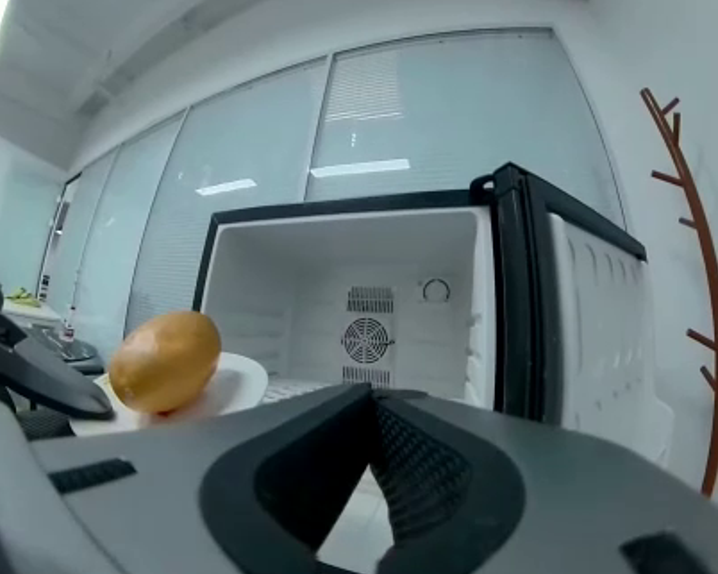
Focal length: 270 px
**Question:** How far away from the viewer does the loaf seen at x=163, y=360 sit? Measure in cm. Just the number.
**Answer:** 15.3

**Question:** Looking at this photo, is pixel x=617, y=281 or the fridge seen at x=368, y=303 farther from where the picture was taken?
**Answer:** fridge seen at x=368, y=303

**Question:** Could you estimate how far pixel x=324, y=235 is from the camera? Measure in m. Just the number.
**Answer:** 0.344

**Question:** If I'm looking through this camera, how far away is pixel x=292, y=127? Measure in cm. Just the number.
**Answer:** 101.0

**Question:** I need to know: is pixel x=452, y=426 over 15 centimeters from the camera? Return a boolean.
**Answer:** False

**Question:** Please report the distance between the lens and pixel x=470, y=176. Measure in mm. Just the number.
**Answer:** 729

